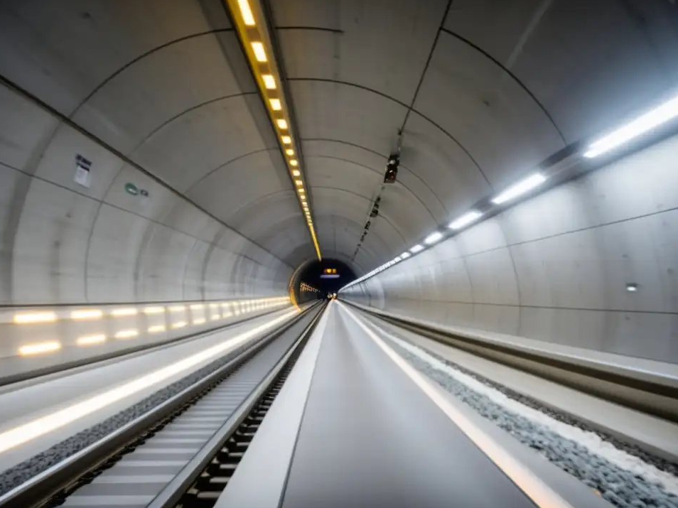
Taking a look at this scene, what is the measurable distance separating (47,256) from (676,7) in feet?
29.2

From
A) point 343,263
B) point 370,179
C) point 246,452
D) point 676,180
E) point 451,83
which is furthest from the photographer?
point 343,263

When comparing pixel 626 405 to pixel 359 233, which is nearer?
pixel 626 405

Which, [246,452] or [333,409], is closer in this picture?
[246,452]

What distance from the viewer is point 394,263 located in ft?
63.3

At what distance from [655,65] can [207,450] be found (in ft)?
19.7

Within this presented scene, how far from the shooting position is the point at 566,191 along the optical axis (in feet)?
18.6

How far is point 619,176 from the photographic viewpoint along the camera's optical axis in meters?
4.75

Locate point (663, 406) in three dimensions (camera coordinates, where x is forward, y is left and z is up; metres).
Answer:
(3.65, -3.52, -1.65)

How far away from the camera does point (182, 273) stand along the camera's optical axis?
11.4 m

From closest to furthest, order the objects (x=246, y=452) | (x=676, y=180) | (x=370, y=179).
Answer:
(x=246, y=452) < (x=676, y=180) < (x=370, y=179)

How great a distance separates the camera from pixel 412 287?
1837 cm

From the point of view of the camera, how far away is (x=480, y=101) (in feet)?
16.6

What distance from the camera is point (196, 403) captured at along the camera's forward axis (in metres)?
5.64

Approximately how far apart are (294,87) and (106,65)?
2.83 metres

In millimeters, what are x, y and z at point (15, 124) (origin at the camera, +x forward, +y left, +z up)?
(4520, 4343, 1735)

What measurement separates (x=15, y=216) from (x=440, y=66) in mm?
6780

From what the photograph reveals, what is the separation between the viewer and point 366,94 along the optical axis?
6.06m

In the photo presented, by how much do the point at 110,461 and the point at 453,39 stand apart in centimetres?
640

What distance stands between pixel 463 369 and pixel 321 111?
623 cm

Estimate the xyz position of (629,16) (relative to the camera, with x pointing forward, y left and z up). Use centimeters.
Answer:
(326, -277, 226)

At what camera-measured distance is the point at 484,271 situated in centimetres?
970

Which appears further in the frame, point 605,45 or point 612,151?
point 612,151
